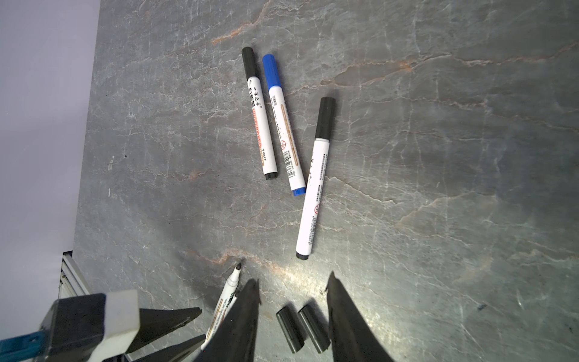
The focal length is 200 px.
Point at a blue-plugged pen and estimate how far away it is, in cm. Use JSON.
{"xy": [270, 67], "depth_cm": 20.6}
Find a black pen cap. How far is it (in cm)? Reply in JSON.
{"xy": [326, 102], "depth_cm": 17.6}
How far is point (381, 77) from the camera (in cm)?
16.6
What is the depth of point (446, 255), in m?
0.144
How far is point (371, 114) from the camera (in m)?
0.169
